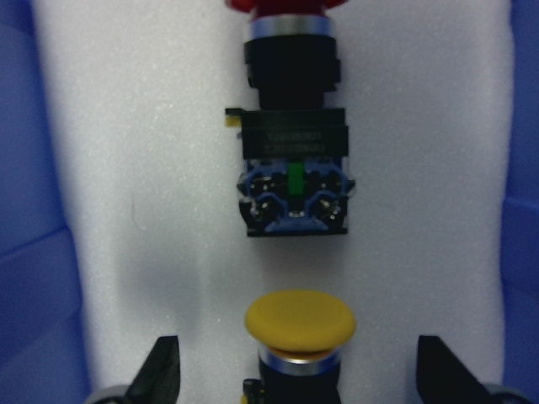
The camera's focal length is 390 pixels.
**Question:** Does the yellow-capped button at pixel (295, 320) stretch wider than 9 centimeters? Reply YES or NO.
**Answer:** NO.

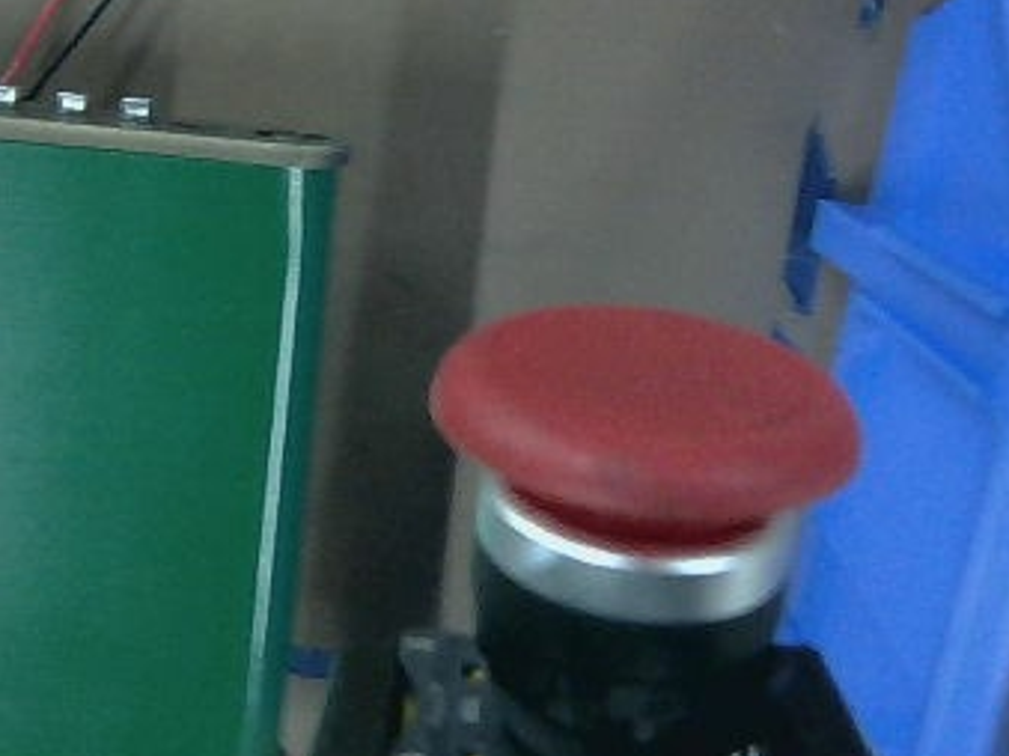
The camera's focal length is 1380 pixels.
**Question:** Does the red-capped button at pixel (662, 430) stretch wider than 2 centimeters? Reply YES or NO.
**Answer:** YES.

